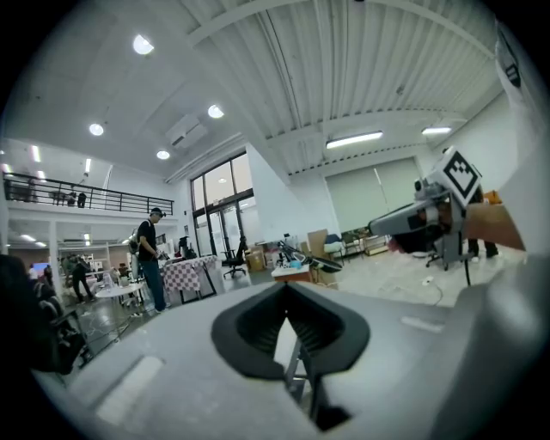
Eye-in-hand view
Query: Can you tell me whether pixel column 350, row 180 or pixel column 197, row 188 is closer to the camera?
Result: pixel column 350, row 180
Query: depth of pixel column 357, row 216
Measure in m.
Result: ~3.78 m
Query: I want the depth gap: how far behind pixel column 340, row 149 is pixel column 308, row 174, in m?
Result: ~0.91 m
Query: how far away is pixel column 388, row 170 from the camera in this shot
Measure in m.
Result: ~3.58 m
